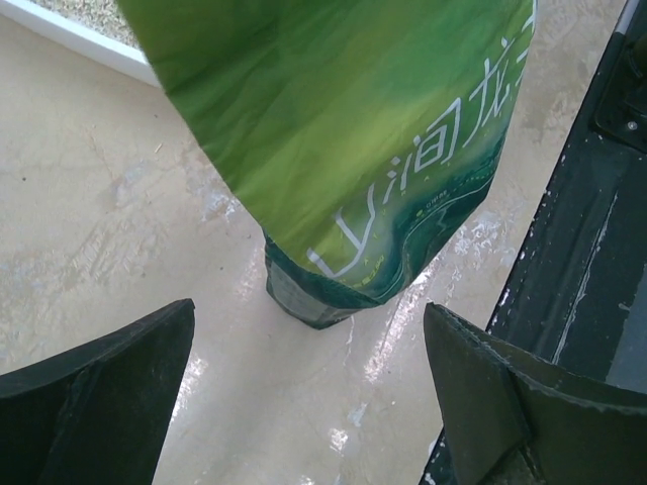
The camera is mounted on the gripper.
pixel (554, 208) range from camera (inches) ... 14.9
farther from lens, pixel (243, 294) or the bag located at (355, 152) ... pixel (243, 294)
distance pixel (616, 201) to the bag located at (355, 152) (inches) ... 14.6
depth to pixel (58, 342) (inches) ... 12.4
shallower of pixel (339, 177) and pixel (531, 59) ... pixel (339, 177)
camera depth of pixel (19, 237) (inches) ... 13.0
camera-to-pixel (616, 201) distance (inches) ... 15.1
